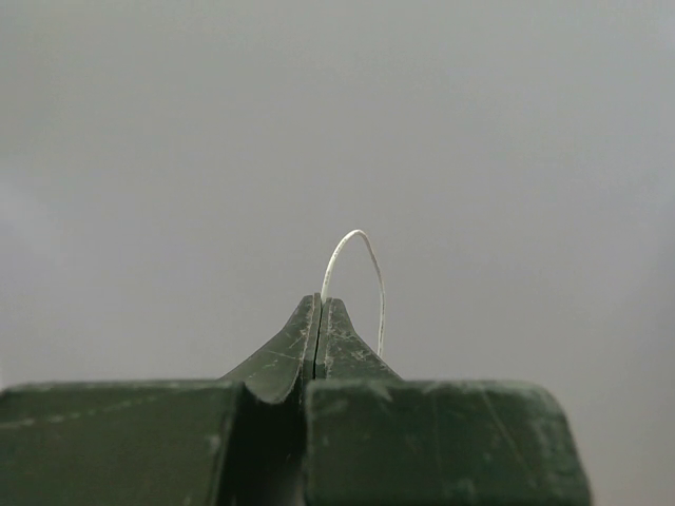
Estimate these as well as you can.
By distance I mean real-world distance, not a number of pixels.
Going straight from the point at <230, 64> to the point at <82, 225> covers 12.2 inches.
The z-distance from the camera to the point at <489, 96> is 25.2 inches.
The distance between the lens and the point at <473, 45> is 24.8 inches.
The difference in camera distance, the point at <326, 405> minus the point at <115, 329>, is -22.0 inches.
